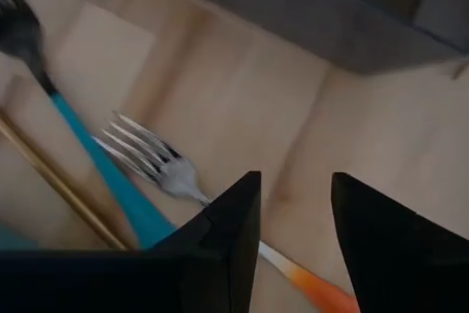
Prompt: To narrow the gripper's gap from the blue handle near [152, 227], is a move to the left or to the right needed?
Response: left

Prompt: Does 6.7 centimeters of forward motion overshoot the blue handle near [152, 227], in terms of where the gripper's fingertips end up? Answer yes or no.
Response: Yes

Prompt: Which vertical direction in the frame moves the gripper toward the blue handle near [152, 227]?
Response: down

